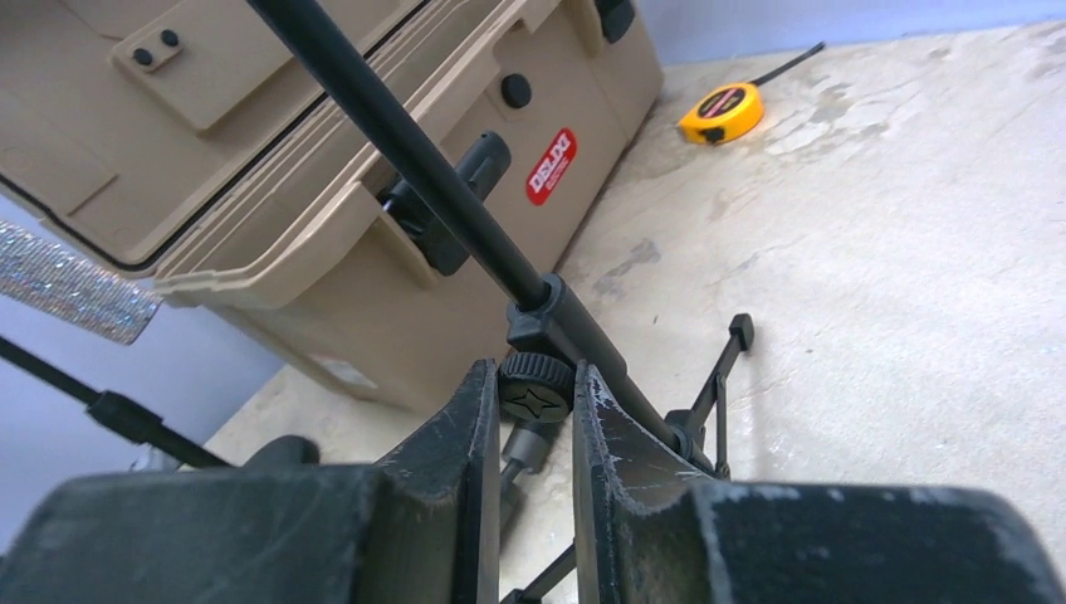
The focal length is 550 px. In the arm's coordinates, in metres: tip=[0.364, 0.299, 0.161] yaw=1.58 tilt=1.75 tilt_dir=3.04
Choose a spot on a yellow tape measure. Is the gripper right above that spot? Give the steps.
Yellow tape measure: pixel (723, 118)
Spot straight below the gripper: (536, 406)
Offset right in the picture ≈ 0.117 m
Offset up in the picture ≈ 0.328 m
Picture right, in the arm's axes = (cos(yaw), sin(yaw)) = (cos(1.58), sin(1.58)) = (-0.009, 1.000)
Picture up, in the arm's axes = (-sin(yaw), cos(yaw)) = (-1.000, -0.009)
Move = offset right · picture right + offset up · picture up = 0.117 · (-0.009, 1.000) + 0.328 · (-1.000, -0.009) = (-0.329, 0.114) m
Goal = tip + move = (0.364, 0.299) + (-0.329, 0.114) = (0.035, 0.413) m
Distance to move = √((-0.329)² + 0.114²) = 0.348 m
Lined up (within 0.02 m)? 0.348 ≥ 0.02, so no
